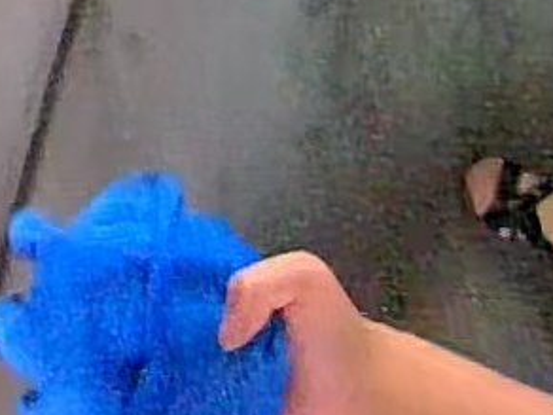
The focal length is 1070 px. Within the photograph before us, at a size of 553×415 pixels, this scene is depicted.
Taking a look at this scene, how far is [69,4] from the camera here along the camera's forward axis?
56.23 inches

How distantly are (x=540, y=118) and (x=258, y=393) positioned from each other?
3.041 feet

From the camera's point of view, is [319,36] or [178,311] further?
[319,36]

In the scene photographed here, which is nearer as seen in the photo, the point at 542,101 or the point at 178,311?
the point at 178,311

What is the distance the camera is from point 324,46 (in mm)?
1492

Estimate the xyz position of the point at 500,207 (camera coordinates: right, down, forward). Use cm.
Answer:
(26.8, 0.1, 138.0)

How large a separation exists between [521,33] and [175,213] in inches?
38.50

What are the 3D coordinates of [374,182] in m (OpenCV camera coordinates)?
(0.127, -0.032, 1.486)

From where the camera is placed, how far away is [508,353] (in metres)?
1.40

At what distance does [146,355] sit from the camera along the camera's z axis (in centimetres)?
48.4

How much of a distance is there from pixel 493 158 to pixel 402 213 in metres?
0.15

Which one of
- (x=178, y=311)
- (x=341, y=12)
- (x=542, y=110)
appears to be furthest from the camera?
(x=341, y=12)

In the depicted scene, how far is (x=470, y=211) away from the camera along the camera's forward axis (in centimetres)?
140.9

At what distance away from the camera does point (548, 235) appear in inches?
52.92

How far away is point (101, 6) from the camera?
1.47m

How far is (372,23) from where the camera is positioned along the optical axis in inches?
58.02

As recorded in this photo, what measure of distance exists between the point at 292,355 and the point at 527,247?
93.6 cm

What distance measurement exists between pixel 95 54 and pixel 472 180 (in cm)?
51.5

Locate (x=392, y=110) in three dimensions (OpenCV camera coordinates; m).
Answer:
(0.147, -0.125, 1.455)

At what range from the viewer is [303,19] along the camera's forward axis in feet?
4.92

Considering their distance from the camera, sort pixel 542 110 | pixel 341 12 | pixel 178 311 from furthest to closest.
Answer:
1. pixel 341 12
2. pixel 542 110
3. pixel 178 311

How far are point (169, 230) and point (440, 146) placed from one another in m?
0.97
